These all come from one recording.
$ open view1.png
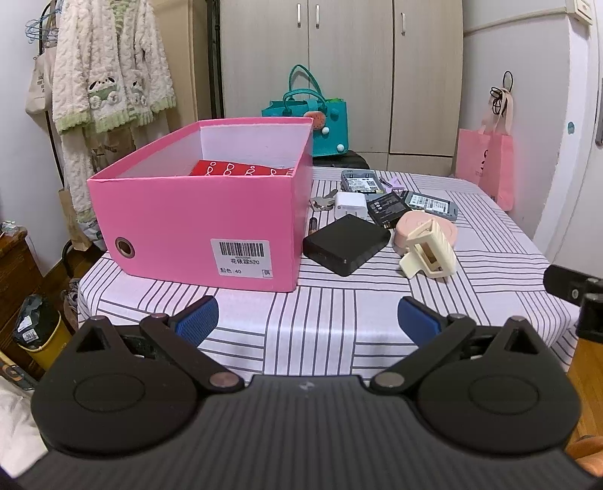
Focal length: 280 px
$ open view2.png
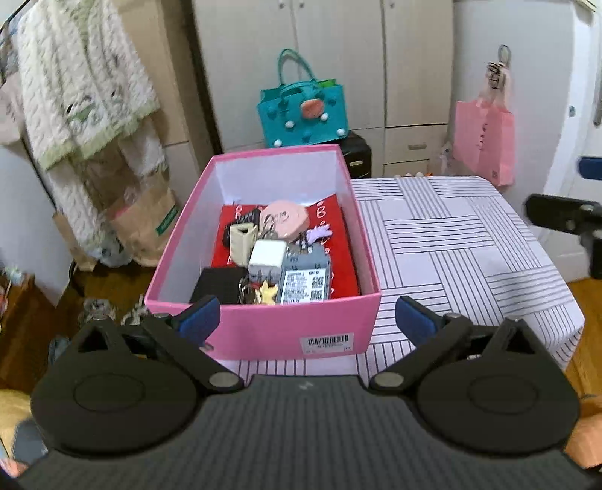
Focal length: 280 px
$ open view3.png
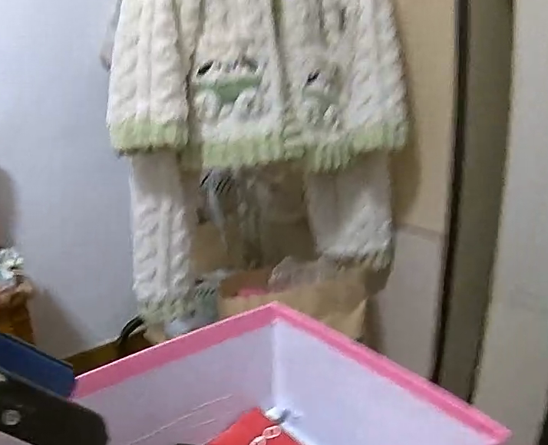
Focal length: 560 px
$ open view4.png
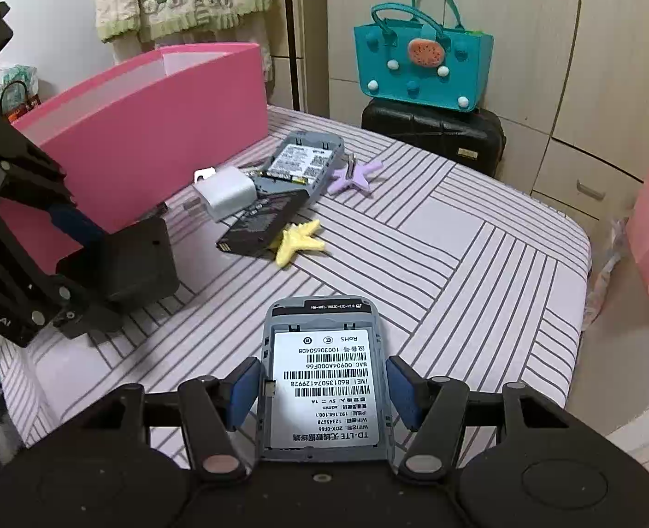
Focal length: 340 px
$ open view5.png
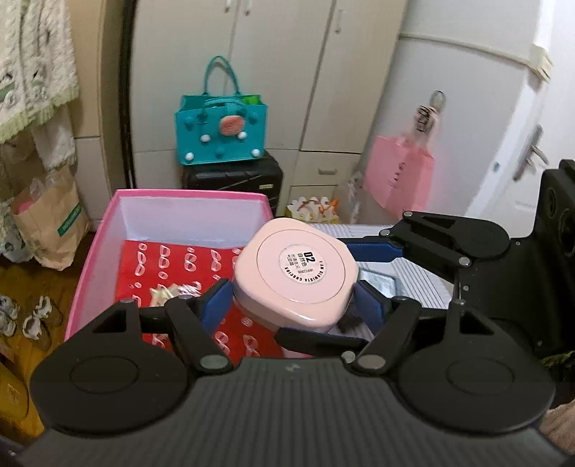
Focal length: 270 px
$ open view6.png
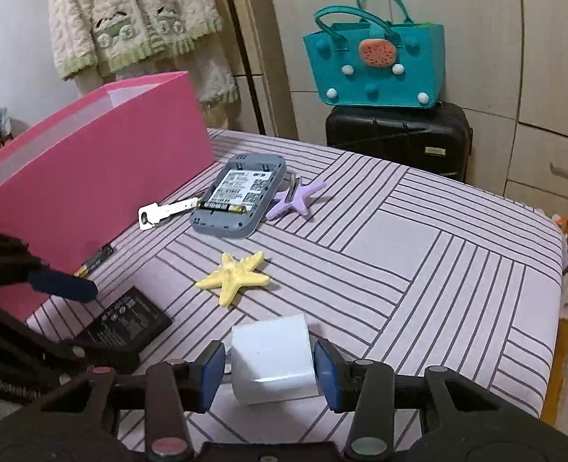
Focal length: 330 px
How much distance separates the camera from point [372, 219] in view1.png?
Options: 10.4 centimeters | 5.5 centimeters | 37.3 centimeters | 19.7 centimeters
37.3 centimeters
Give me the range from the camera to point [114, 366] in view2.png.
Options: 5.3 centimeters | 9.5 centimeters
5.3 centimeters
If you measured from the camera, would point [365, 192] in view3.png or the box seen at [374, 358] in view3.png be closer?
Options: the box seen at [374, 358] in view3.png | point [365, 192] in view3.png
the box seen at [374, 358] in view3.png
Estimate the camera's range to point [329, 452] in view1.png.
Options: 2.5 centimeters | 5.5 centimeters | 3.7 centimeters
3.7 centimeters
